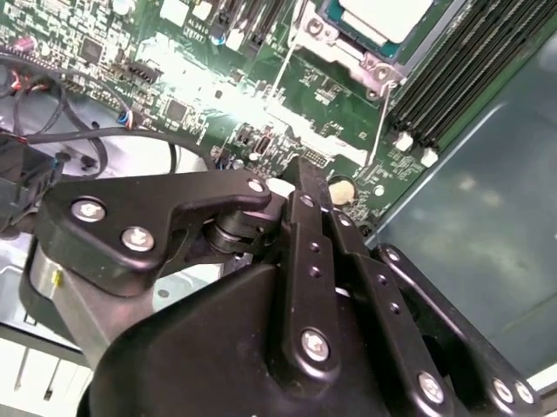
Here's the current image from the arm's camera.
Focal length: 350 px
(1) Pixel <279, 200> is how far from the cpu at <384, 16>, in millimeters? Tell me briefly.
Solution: Looks like 125 mm.
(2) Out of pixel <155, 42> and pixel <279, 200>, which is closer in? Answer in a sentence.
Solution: Pixel <279, 200> is closer.
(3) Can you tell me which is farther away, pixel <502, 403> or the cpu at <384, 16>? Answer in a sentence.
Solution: The cpu at <384, 16> lies farther out.
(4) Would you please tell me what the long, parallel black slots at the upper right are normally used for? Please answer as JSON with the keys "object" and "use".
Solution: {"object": "memory slots", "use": "holding RAM modules on a motherboard"}
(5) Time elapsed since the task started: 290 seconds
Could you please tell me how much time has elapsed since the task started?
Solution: 290 seconds
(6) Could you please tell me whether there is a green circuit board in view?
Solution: Yes, there is a green circuit board in view.
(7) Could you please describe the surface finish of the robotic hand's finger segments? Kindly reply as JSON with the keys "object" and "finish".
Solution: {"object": "robotic hand finger segments", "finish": "smooth and plain black"}
